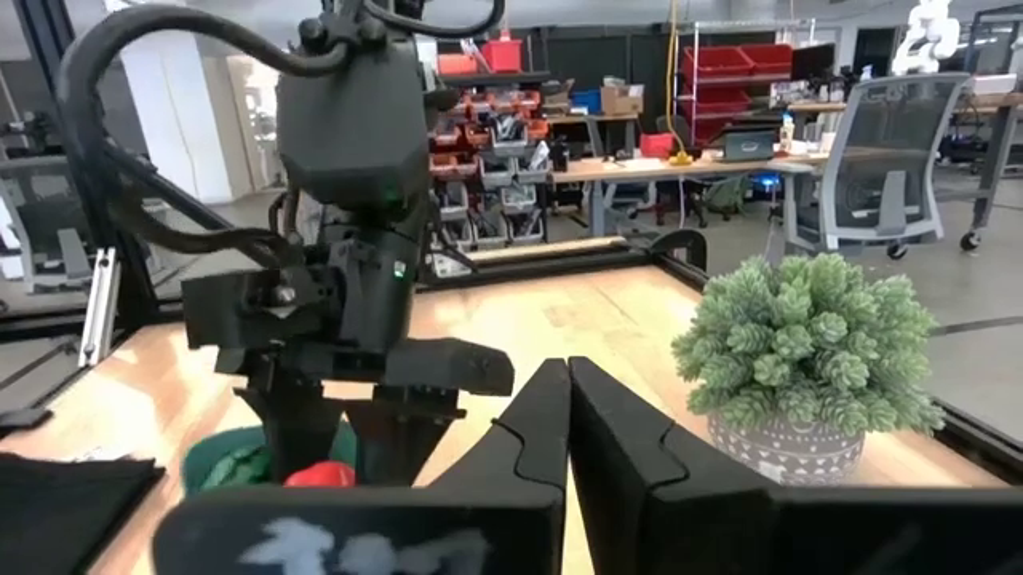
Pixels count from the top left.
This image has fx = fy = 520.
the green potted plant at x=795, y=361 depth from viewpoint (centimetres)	28.0
